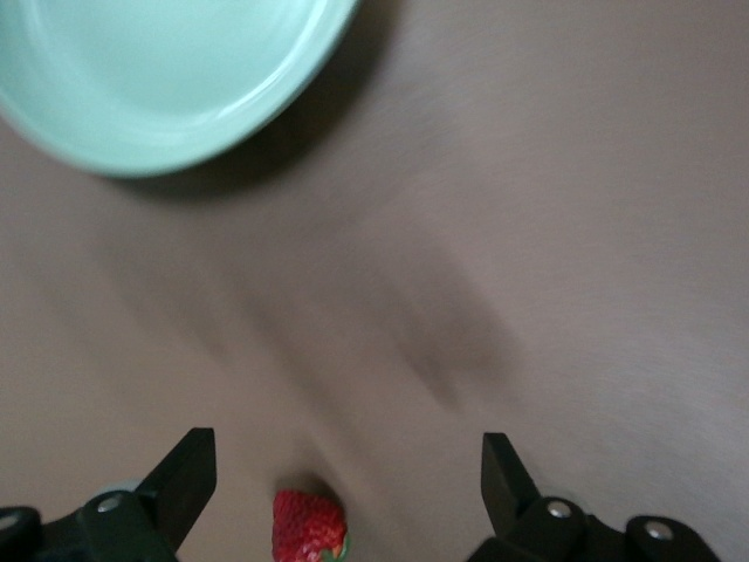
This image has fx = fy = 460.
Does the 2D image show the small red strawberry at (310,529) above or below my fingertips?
below

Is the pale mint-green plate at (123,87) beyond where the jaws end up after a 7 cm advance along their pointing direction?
no

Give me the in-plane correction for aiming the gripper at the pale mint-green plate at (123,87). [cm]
left 10.5, up 14.8

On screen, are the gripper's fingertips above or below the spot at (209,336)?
below

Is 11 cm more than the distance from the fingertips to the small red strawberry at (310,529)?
yes

